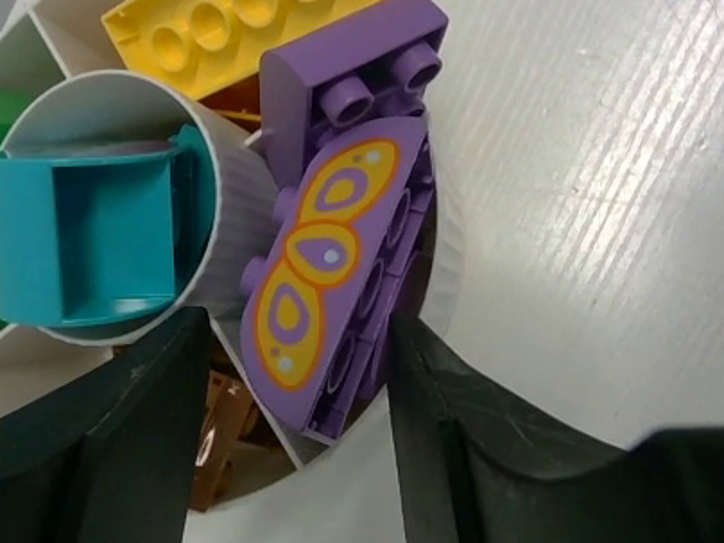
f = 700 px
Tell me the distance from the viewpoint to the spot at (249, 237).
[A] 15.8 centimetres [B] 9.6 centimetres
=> A
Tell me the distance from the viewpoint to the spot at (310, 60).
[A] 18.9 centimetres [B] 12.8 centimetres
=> B
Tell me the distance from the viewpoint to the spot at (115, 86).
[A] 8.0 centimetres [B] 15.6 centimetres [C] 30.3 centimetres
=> B
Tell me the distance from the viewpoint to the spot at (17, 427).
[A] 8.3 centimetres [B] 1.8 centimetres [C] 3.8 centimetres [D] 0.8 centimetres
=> A
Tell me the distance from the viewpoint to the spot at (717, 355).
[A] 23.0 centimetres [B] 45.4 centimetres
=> A
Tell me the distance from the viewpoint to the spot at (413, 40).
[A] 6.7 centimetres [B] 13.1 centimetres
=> B
